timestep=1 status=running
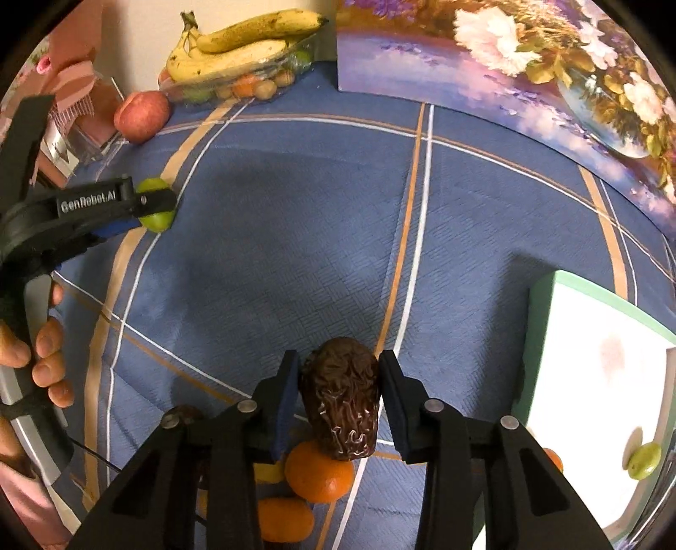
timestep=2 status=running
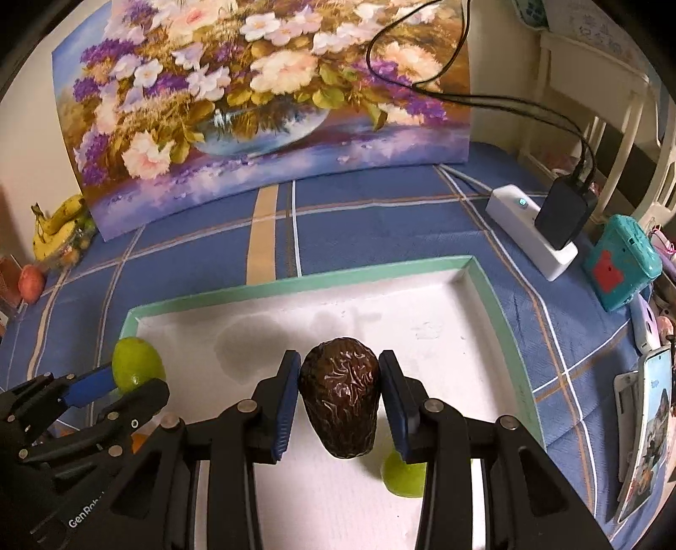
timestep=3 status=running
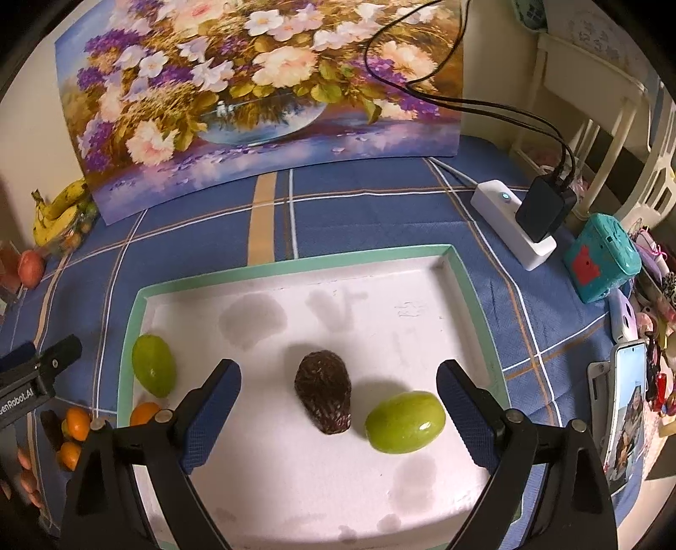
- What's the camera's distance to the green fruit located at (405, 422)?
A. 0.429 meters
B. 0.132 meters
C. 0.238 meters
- B.
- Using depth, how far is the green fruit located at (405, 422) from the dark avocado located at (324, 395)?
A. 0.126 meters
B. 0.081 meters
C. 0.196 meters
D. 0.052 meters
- D.
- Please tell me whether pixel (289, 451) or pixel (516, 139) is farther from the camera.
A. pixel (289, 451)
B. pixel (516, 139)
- B.
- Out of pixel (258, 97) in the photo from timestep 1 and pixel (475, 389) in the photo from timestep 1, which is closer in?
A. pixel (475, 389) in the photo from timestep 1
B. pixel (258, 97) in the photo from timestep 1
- A.
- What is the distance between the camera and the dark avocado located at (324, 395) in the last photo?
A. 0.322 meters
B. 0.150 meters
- B.
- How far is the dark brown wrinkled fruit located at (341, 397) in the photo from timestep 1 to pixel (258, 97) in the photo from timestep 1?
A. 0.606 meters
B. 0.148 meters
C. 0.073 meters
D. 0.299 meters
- D.
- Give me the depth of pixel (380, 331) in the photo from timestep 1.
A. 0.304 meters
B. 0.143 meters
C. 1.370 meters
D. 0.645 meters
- B.
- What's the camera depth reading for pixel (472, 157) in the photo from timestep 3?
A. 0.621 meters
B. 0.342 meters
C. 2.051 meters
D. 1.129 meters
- B.
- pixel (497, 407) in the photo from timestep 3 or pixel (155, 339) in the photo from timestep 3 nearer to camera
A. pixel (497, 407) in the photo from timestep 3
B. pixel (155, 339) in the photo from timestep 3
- A.
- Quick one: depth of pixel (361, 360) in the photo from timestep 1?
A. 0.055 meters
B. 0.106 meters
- B.
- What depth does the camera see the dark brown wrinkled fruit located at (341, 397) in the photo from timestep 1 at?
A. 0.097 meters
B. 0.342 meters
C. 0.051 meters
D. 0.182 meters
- A.
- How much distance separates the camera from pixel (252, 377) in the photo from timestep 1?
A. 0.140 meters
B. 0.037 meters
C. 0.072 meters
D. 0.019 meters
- A.
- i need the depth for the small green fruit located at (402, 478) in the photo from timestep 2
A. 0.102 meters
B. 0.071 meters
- A.
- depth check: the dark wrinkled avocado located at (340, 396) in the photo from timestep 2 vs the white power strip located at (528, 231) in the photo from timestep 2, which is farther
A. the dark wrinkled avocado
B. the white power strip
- B.
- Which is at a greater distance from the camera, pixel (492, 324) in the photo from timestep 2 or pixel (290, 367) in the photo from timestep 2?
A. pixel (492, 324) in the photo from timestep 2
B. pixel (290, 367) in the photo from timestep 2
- A.
